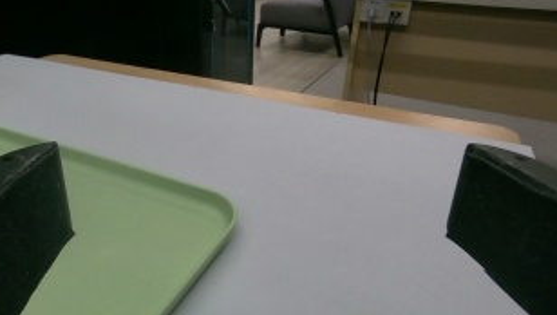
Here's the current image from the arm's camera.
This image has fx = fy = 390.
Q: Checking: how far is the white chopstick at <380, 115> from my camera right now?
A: Not in the image
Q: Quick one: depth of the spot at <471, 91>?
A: About 161 centimeters
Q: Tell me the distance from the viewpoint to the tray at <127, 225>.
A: About 28 centimeters
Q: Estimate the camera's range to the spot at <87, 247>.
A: About 25 centimeters
